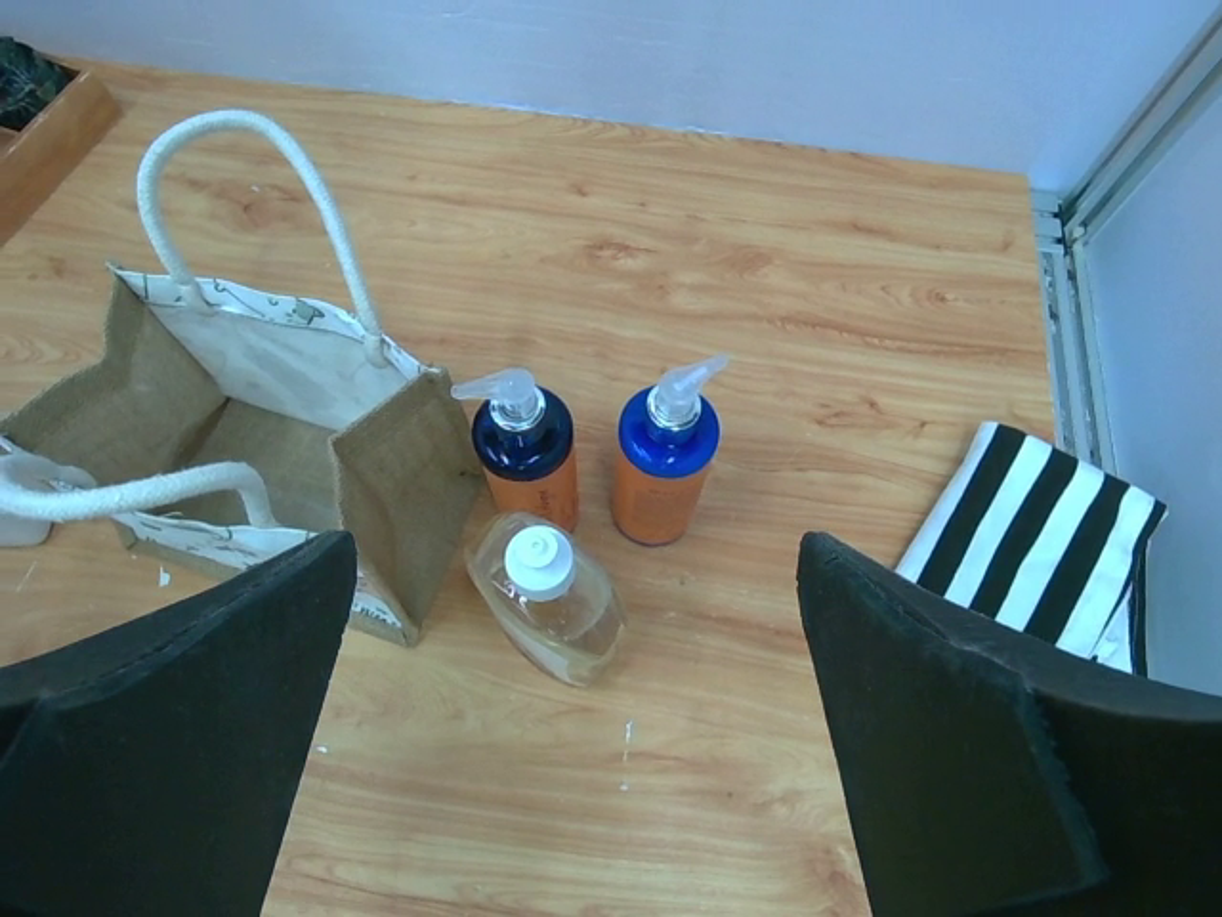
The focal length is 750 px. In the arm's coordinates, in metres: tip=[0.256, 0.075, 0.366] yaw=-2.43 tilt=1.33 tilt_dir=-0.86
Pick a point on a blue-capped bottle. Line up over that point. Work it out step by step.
Blue-capped bottle: at (669, 421)
Where the gripper would land: (584, 737)
Gap right in the picture ≈ 0.041 m
Gap up in the picture ≈ 0.135 m
Picture right, in the arm's axes = (cos(yaw), sin(yaw)) = (cos(-2.43), sin(-2.43)) = (-0.757, -0.653)
Picture up, in the arm's axes = (-sin(yaw), cos(yaw)) = (0.653, -0.757)
Move = gap right × picture right + gap up × picture up = 0.041 × (-0.757, -0.653) + 0.135 × (0.653, -0.757) = (0.057, -0.129) m
Target = tip + move = (0.256, 0.075) + (0.057, -0.129) = (0.313, -0.054) m
Length of the move = √(0.057² + (-0.129)²) = 0.141 m
Lined up already (within 0.02 m)? 0.141 ≥ 0.02, so no
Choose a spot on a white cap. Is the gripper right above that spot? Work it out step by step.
White cap: at (541, 572)
Where the gripper would land: (584, 737)
Gap right in the picture ≈ -0.019 m
Gap up in the picture ≈ 0.050 m
Picture right, in the arm's axes = (cos(yaw), sin(yaw)) = (cos(-2.43), sin(-2.43)) = (-0.757, -0.653)
Picture up, in the arm's axes = (-sin(yaw), cos(yaw)) = (0.653, -0.757)
Move = gap right × picture right + gap up × picture up = -0.019 × (-0.757, -0.653) + 0.050 × (0.653, -0.757) = (0.047, -0.025) m
Target = tip + move = (0.256, 0.075) + (0.047, -0.025) = (0.303, 0.050) m
Length of the move = √(0.047² + (-0.025)²) = 0.053 m
Lined up (within 0.02 m)? 0.053 ≥ 0.02, so no
